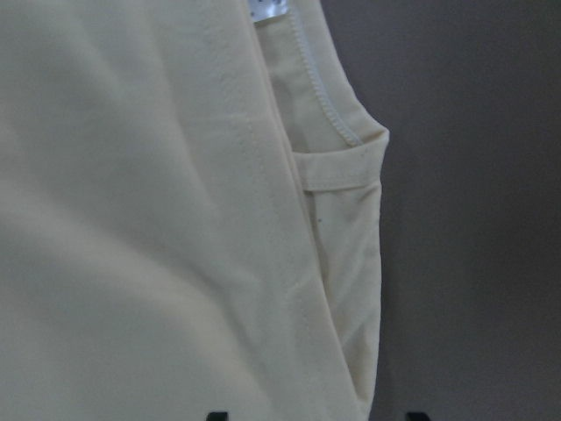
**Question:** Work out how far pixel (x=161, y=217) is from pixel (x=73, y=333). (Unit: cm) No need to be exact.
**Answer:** Just about 7 cm.

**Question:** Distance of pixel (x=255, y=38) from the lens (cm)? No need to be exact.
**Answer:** The depth is 19 cm.

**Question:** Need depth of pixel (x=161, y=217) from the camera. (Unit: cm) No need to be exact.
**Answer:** I'd estimate 18 cm.

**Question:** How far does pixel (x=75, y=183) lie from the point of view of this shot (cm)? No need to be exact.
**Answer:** I'd estimate 18 cm.

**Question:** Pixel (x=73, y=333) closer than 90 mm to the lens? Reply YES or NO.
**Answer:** NO

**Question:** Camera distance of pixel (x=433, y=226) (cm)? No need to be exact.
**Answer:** Estimated at 20 cm.

